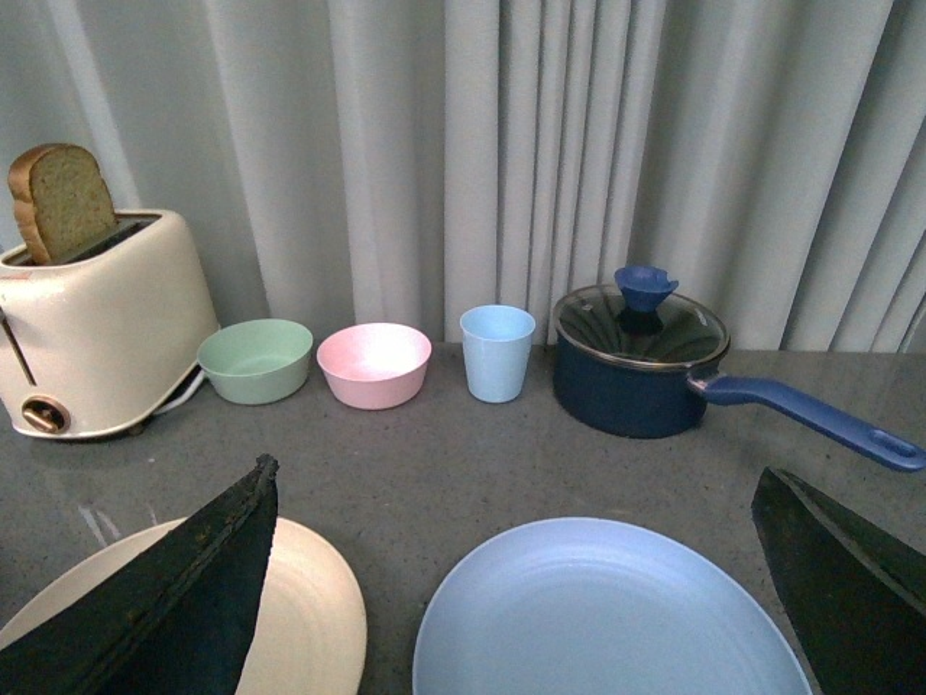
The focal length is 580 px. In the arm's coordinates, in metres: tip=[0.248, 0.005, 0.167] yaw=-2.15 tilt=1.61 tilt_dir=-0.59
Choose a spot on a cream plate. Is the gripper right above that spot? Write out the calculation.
Cream plate: pixel (311, 616)
Going straight down, the gripper lands: below the picture
Offset right in the picture ≈ -0.112 m
Offset up in the picture ≈ 0.167 m
Picture right, in the arm's axes = (cos(yaw), sin(yaw)) = (cos(-2.15), sin(-2.15)) = (-0.547, -0.837)
Picture up, in the arm's axes = (-sin(yaw), cos(yaw)) = (0.837, -0.547)
Move = offset right × picture right + offset up × picture up = -0.112 × (-0.547, -0.837) + 0.167 × (0.837, -0.547) = (0.201, 0.002) m
Goal = tip + move = (0.248, 0.005) + (0.201, 0.002) = (0.449, 0.007) m
Length of the move = √(0.201² + 0.002²) = 0.201 m
Lined up (within 0.02 m)? 0.201 ≥ 0.02, so no
